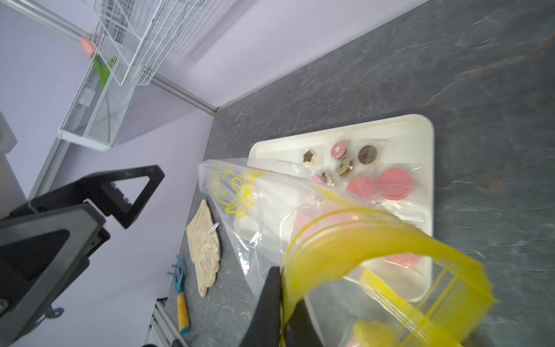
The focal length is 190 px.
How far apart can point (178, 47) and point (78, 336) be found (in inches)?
33.08

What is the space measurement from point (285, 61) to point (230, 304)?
1.901ft

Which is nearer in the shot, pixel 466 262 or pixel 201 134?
pixel 466 262

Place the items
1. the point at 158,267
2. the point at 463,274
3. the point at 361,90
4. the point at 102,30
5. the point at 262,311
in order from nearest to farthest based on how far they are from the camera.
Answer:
1. the point at 262,311
2. the point at 463,274
3. the point at 361,90
4. the point at 102,30
5. the point at 158,267

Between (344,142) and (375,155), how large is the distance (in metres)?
0.060

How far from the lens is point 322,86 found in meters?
0.442

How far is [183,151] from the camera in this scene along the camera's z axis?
782mm

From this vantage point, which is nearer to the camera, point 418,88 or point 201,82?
point 418,88

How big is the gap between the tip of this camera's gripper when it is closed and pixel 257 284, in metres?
0.348

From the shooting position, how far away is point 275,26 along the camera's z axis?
0.437 m

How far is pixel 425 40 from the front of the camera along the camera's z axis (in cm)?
31.5

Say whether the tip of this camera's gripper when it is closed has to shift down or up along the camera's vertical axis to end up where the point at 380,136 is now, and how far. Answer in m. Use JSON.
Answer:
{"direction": "up", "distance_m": 0.099}

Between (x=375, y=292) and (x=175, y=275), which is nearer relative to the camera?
(x=375, y=292)

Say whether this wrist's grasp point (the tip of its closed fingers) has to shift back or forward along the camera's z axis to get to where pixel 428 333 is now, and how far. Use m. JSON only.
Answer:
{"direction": "forward", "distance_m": 0.109}

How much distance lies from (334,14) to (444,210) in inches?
14.74

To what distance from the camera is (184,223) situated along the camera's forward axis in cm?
75.9

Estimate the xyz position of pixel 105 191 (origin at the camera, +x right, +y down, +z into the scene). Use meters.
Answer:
(-0.167, 0.021, 0.187)

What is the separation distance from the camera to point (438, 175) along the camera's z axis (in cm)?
25.2

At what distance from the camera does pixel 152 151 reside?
715 mm

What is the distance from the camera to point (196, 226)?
0.646 metres

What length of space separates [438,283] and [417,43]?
1.098 ft

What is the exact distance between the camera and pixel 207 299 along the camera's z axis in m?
0.514

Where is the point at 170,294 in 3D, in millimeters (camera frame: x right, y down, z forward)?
(-363, 394, 654)

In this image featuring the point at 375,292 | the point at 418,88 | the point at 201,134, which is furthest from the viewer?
the point at 201,134

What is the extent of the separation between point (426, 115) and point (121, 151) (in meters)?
0.837

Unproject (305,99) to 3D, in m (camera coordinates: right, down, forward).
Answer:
(0.065, -0.157, 0.470)

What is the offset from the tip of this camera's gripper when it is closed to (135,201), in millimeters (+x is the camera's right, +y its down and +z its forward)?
(-151, -18, 108)
